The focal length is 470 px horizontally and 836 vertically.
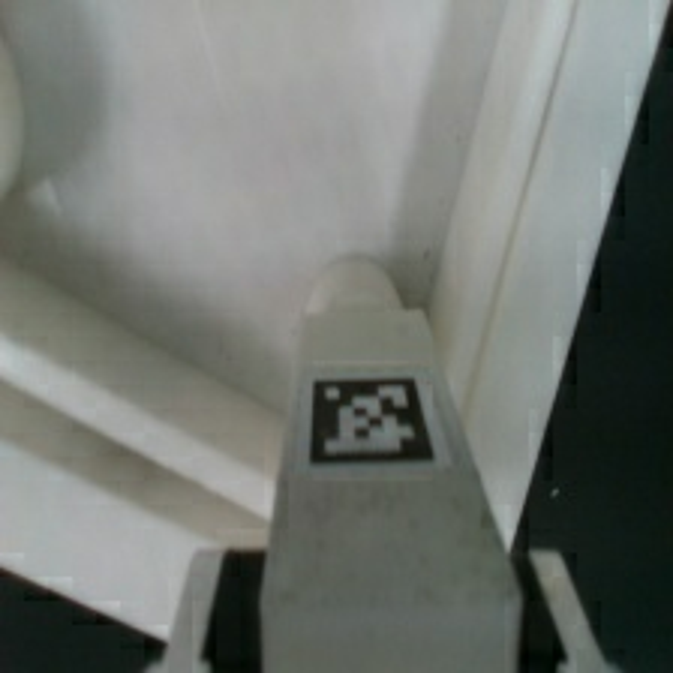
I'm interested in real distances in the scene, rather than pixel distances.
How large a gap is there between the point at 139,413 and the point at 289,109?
6.1 centimetres

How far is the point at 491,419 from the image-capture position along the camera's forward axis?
12.4 centimetres

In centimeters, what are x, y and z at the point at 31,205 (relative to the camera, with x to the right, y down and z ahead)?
(-8.6, -2.0, 13.3)

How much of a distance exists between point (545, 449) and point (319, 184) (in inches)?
3.52

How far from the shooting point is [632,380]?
0.510 ft

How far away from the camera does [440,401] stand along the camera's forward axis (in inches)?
3.36

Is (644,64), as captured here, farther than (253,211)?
No

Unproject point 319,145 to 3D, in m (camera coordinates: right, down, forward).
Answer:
(-0.006, -0.030, 0.135)

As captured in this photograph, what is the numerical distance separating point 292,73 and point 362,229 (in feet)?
0.103

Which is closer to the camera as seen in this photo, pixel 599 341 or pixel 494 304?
pixel 494 304

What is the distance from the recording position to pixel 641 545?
0.167 m

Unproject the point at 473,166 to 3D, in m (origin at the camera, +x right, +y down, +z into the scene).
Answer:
(0.036, -0.026, 0.131)

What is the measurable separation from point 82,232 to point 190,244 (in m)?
0.030

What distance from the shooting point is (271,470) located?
0.417 feet

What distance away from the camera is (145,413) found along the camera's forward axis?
0.121m

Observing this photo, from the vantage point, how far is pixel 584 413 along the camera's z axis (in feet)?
0.513

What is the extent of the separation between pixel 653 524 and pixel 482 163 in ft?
0.339

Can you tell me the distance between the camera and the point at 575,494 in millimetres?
161

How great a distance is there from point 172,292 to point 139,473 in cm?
3.1

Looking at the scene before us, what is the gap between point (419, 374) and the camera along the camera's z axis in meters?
0.092

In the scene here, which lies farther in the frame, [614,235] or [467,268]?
[614,235]
